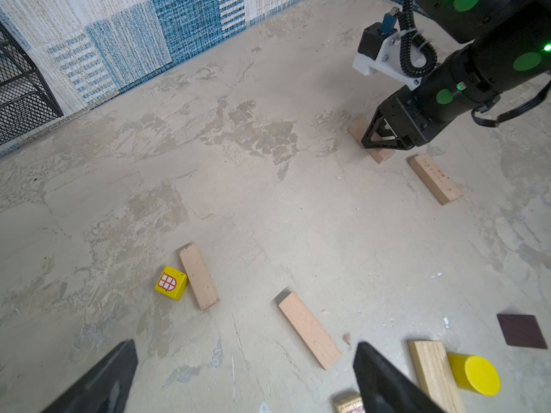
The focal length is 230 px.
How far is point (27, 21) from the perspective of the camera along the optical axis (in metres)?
0.292

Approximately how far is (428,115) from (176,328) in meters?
0.378

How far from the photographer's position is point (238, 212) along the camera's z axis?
335 mm

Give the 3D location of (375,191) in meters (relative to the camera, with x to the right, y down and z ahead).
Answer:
(0.144, -0.022, 0.368)

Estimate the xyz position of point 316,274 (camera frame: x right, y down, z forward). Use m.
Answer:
(0.050, 0.080, 0.309)

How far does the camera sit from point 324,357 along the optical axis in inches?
10.22

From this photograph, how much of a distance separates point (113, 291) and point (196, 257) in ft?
0.375

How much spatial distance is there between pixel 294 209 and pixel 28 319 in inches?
14.47

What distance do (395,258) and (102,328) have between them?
1.234 ft

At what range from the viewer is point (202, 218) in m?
0.326

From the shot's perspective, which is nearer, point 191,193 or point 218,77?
point 191,193

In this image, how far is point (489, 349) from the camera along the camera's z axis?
0.294 meters

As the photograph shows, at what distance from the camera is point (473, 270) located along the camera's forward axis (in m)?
0.330

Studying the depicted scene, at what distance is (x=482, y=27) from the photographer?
214 mm

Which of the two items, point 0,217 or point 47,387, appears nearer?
point 47,387

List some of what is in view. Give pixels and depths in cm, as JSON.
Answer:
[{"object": "yellow cube", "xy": [171, 283], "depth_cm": 26.8}, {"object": "plank", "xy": [199, 275], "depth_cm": 28.0}]

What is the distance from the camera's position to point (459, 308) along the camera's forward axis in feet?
1.013

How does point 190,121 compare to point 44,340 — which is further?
point 190,121
